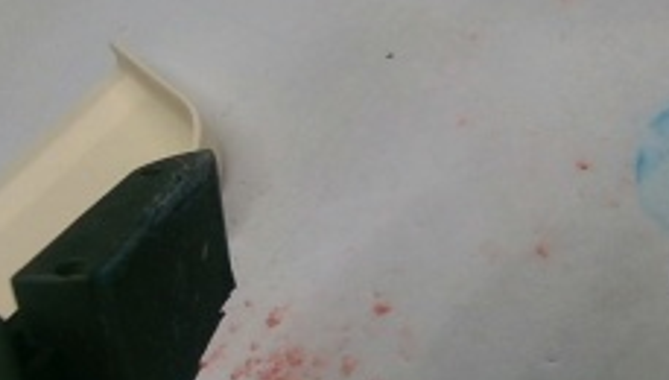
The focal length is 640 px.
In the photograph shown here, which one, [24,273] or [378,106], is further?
[378,106]

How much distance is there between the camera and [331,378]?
166mm

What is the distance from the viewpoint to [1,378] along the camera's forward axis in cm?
7.0

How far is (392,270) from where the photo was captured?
0.177 meters

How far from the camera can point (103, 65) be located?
0.292 meters

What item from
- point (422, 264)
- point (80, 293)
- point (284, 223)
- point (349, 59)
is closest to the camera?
point (80, 293)

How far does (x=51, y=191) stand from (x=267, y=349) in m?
0.121

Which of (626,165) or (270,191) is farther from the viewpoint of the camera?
(270,191)

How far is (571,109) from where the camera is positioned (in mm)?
184

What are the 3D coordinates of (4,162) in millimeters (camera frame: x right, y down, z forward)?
(-132, -11, 277)

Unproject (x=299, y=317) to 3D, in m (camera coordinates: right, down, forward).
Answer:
(-0.009, 0.036, 0.180)

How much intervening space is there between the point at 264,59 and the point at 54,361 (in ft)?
0.613

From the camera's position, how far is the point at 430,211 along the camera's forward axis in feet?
0.599

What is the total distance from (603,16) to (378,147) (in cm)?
8.5

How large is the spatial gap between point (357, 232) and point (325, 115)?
2.02 inches

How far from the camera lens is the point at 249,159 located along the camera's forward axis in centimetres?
22.4

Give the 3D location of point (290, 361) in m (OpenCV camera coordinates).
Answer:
(-0.012, 0.047, 0.173)

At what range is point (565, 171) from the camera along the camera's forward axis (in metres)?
0.173

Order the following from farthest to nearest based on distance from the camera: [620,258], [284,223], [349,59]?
[349,59]
[284,223]
[620,258]

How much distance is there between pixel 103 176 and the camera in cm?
24.5

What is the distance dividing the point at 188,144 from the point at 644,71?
0.154 metres

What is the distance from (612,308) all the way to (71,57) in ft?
0.847

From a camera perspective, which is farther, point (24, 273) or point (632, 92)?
point (632, 92)
